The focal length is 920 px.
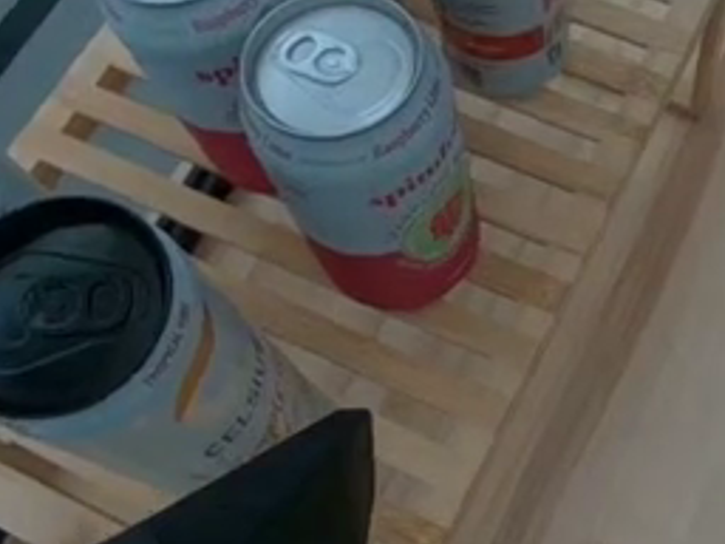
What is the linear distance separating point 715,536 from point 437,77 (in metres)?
0.319

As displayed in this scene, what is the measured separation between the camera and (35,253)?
0.235 meters

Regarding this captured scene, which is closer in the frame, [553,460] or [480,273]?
[480,273]

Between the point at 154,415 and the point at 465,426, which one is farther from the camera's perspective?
the point at 465,426

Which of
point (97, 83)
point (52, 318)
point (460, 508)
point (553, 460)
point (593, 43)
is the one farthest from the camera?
point (553, 460)

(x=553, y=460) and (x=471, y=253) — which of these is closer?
(x=471, y=253)

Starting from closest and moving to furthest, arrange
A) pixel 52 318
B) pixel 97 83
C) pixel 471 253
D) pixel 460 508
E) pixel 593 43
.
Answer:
pixel 52 318, pixel 460 508, pixel 471 253, pixel 593 43, pixel 97 83

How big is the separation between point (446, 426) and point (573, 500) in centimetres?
17.2

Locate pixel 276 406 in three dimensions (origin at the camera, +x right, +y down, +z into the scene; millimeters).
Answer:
(-24, 41, 286)

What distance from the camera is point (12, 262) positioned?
9.28 inches

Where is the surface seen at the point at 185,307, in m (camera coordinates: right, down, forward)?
(-0.039, 0.008, 0.226)

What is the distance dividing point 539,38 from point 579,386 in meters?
0.223

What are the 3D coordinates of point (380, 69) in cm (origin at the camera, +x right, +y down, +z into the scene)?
(0.7, -5.9, 27.5)

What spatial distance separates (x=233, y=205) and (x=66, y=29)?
60.44 inches

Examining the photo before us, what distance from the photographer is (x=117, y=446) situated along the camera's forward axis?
0.236 meters

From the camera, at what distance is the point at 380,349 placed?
36.5cm

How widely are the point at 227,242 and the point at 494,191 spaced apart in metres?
0.113

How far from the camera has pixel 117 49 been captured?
0.458m

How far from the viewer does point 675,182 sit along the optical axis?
547 millimetres

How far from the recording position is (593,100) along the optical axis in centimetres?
39.6

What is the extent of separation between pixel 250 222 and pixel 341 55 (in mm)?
138

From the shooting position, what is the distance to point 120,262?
0.229 metres

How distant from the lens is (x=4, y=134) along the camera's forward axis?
5.792ft
